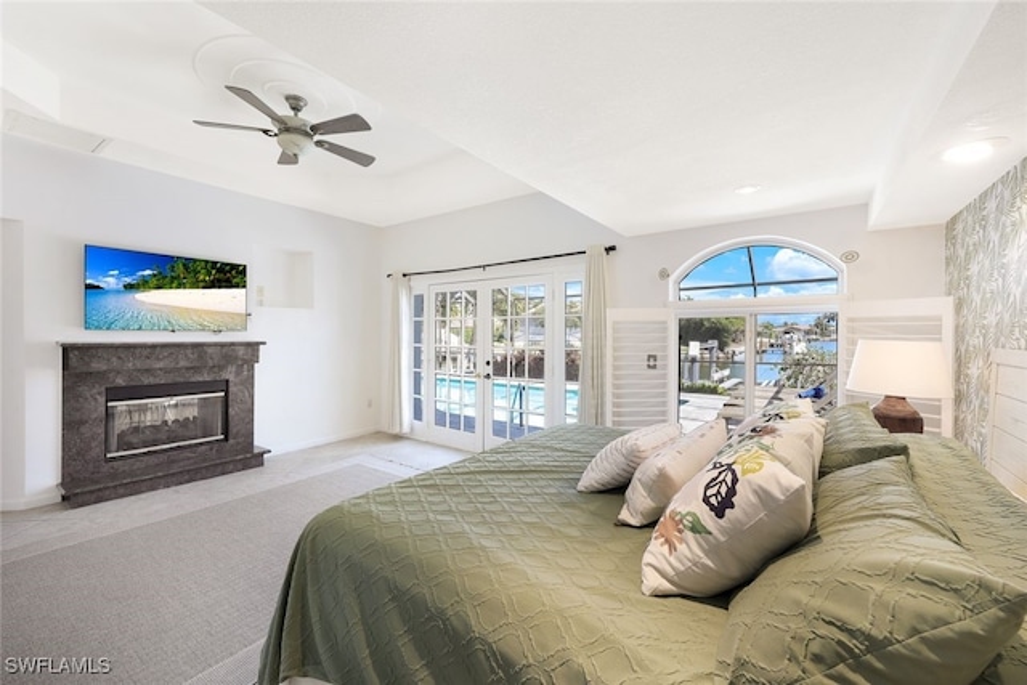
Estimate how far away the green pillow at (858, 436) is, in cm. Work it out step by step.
Endpoints: (819, 469), (908, 447)
Actual size ~ 29.6 cm
Size in pixels = sqrt((908 - 819)**2 + (469 - 447)**2) = 92 px
Focal length ~ 440 px
Depth = focal length * actual size / size in pixels = 440 * 29.6 / 92 = 141.6 cm
